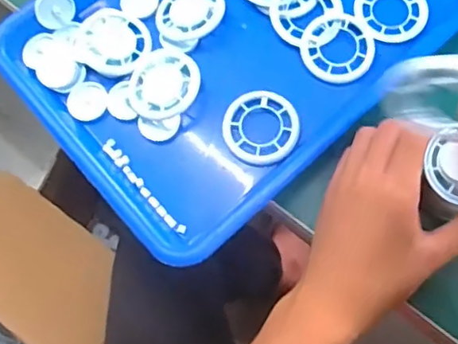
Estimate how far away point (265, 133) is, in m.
0.440
